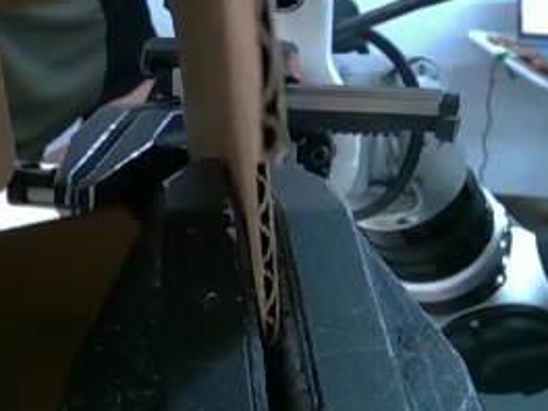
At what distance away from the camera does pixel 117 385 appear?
2.49 inches

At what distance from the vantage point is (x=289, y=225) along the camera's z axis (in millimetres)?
76

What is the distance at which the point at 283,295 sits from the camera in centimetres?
7.1

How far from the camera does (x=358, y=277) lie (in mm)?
73

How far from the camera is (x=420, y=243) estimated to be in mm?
359

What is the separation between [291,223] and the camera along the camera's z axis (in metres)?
0.076

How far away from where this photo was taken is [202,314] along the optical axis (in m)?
0.068

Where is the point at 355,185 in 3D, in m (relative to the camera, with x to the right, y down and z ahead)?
(0.031, -0.008, 0.332)

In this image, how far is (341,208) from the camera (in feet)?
0.260

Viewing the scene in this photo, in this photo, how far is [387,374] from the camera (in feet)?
0.216

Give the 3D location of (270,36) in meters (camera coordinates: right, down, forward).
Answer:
(0.000, -0.015, 0.072)
